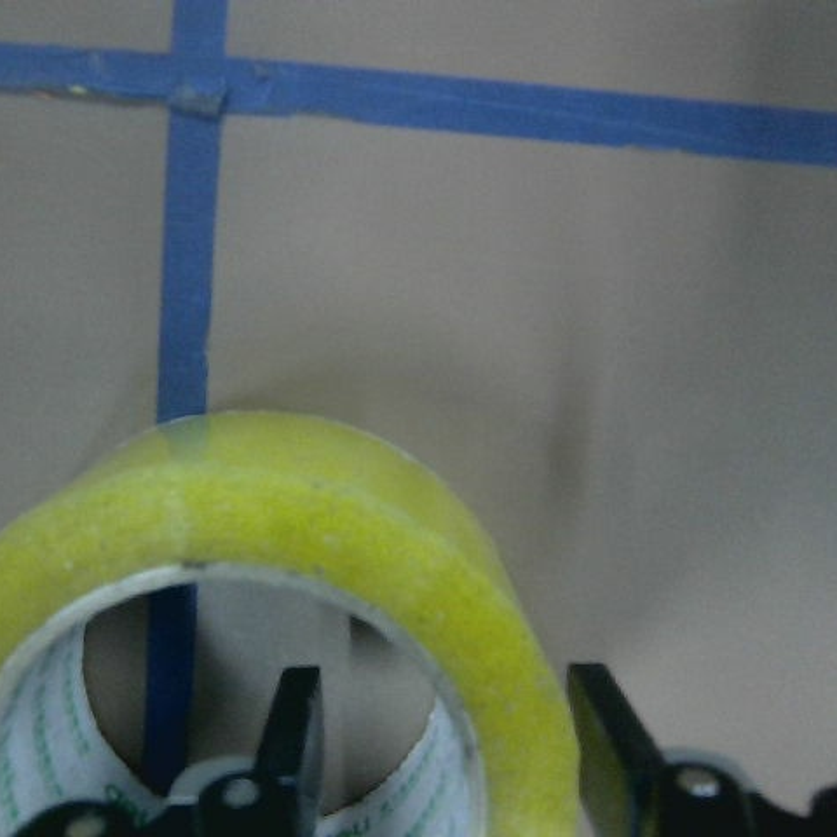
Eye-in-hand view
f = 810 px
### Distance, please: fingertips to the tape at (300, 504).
The Euclidean distance from the gripper fingertips to the tape at (300, 504) is 6.8 centimeters.

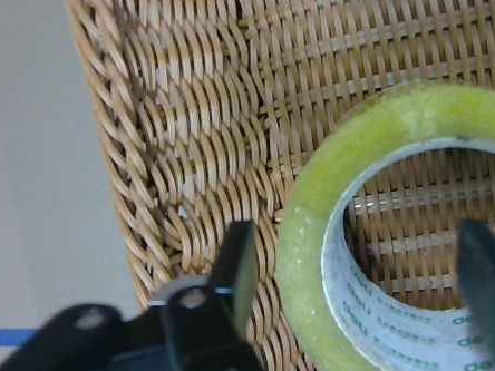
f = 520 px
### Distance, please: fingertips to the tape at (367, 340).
The Euclidean distance from the gripper fingertips to the tape at (367, 340) is 4.7 centimeters.

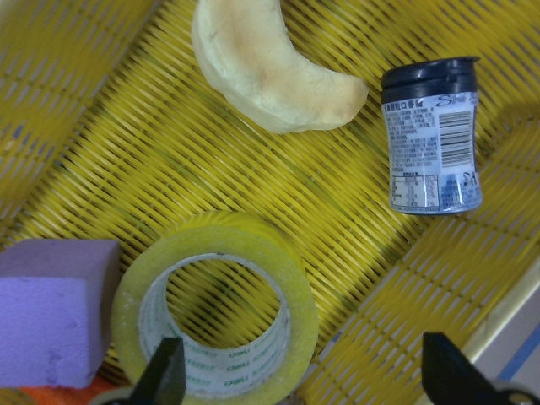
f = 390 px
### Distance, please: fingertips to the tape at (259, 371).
The Euclidean distance from the gripper fingertips to the tape at (259, 371) is 8.4 centimeters.

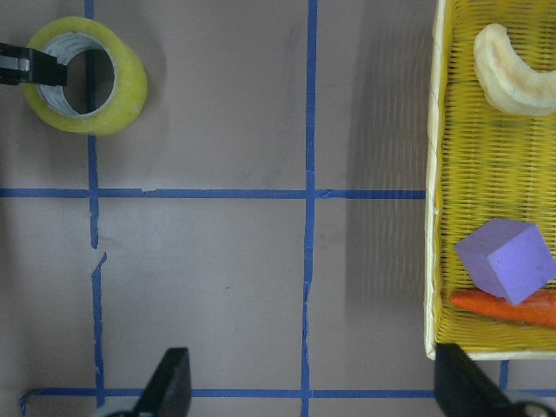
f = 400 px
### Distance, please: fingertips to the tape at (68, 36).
The Euclidean distance from the gripper fingertips to the tape at (68, 36) is 39.5 centimeters.

